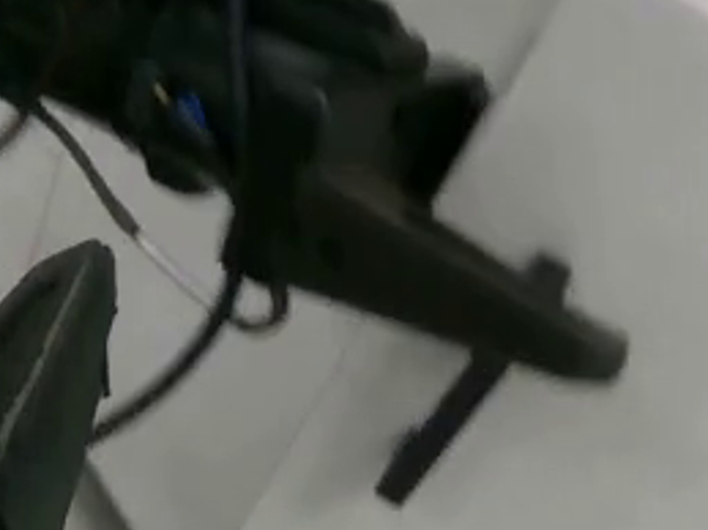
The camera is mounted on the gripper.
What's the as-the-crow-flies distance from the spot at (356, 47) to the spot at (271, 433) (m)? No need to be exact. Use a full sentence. The vector from the spot at (356, 47) to the spot at (271, 433) has a length of 0.44 m.
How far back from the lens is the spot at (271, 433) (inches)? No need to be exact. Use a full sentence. The spot at (271, 433) has a depth from the camera of 25 in.
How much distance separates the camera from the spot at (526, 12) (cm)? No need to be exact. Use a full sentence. The camera is separated from the spot at (526, 12) by 44 cm.
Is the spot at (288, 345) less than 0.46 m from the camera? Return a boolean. False
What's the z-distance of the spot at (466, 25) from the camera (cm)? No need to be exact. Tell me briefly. The spot at (466, 25) is at a depth of 46 cm.
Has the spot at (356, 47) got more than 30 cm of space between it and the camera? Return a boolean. False
